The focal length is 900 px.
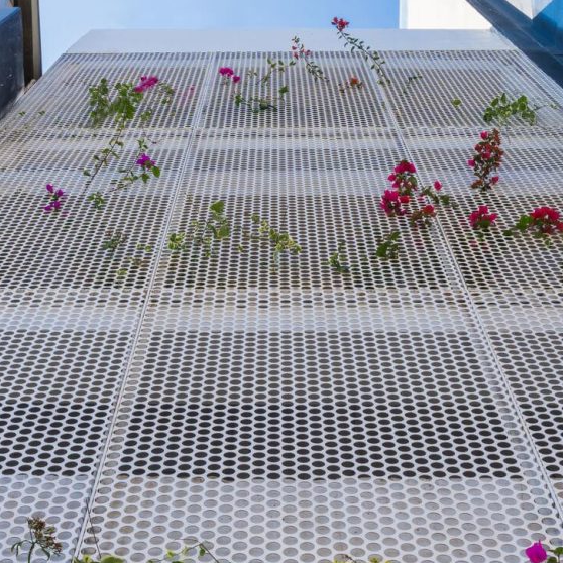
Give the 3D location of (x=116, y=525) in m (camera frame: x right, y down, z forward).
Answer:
(-0.37, 0.54, 2.00)

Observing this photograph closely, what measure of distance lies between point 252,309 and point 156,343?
1.23 feet

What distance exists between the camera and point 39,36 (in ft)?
24.5

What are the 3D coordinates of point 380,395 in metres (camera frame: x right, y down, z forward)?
(0.28, 0.32, 2.50)

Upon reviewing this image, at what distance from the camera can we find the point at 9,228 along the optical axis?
3759mm

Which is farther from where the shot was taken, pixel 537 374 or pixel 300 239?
pixel 300 239

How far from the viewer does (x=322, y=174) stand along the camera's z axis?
14.2 feet

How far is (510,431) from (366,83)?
3.96m

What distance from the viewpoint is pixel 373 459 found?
87.6 inches

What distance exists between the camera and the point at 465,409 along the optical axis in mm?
2448

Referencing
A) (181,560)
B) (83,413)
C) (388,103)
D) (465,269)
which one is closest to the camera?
(181,560)

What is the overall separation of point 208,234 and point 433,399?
1.47 metres

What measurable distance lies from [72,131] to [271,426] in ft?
10.2

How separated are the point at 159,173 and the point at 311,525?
262 centimetres

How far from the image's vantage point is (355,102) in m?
5.50

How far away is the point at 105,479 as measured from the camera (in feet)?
7.11

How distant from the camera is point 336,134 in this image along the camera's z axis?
16.1 ft

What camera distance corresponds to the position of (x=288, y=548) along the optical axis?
1929mm

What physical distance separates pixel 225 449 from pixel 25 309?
1124 mm

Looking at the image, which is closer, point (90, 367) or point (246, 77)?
point (90, 367)

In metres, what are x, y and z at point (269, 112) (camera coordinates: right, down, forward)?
(-0.07, -1.00, 5.30)

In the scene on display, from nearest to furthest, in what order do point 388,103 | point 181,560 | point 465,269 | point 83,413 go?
point 181,560, point 83,413, point 465,269, point 388,103

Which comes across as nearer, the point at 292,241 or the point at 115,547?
the point at 115,547
